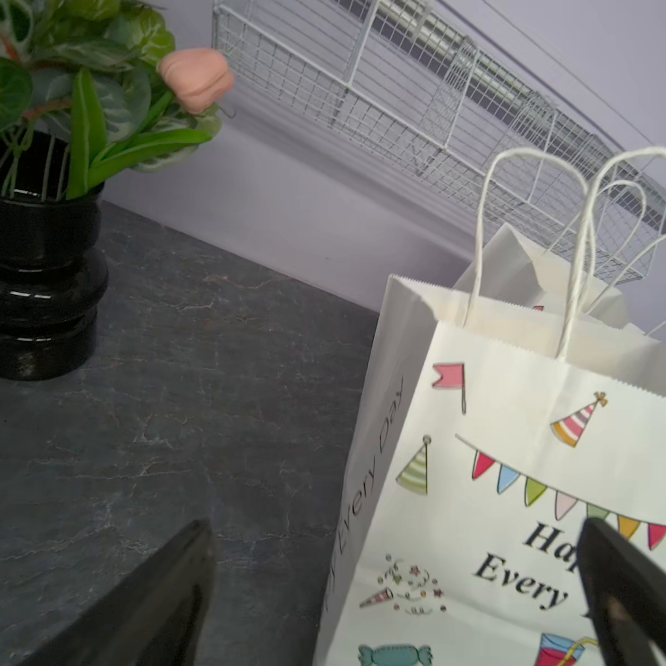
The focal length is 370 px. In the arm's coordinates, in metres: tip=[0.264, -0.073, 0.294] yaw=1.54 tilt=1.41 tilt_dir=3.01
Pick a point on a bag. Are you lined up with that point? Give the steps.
Bag: at (508, 442)
Going straight down, the gripper lands: below the picture
Gap right in the picture ~ 0.065 m
Gap up in the picture ~ 0.057 m
Picture right, in the arm's axes = (cos(yaw), sin(yaw)) = (cos(1.54), sin(1.54)) = (0.031, 1.000)
Picture up, in the arm's axes = (-sin(yaw), cos(yaw)) = (-1.000, 0.031)
Move = gap right * picture right + gap up * picture up = 0.065 * (0.031, 1.000) + 0.057 * (-1.000, 0.031) = (-0.055, 0.067) m
New position = tip + move = (0.264, -0.073) + (-0.055, 0.067) = (0.209, -0.006) m
Distance to move = sqrt((-0.055)**2 + 0.067**2) = 0.087 m
Lined up (within 0.02 m)? 0.087 >= 0.02, so no
